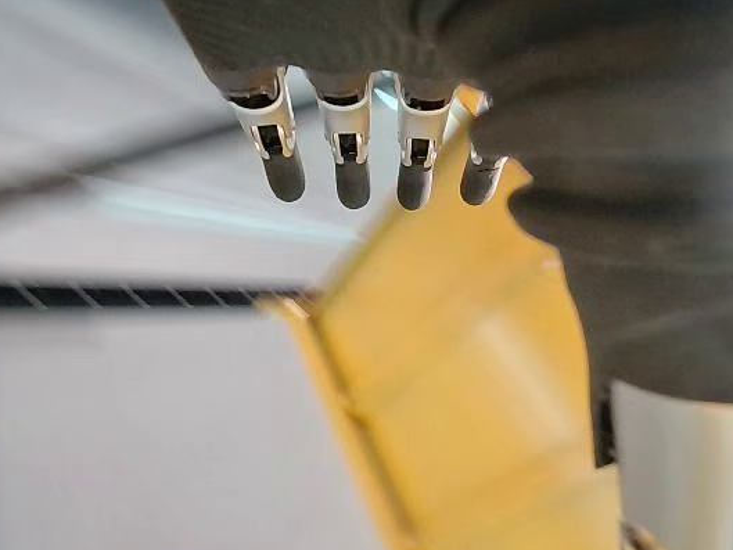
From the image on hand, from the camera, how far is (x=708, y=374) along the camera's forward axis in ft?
0.167

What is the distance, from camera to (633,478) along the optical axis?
2.47 inches

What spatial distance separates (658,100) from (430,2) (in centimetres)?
3.1

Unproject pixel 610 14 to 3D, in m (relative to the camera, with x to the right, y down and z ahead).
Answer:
(0.026, -0.028, 0.042)

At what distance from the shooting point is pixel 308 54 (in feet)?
0.249

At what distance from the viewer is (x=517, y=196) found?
0.065 metres

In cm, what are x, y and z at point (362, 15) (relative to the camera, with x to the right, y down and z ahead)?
(-0.1, -4.0, 6.4)

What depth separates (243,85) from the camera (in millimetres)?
98

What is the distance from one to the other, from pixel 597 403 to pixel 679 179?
0.124 feet

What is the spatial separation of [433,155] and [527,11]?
112mm

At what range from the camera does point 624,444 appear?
2.47 inches

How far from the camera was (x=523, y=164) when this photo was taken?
2.37 inches

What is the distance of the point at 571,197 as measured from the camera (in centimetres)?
5.7

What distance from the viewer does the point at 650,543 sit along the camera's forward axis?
6.3 cm

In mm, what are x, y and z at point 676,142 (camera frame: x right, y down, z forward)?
(34, -14, 43)

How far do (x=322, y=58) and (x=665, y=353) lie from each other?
0.073 m
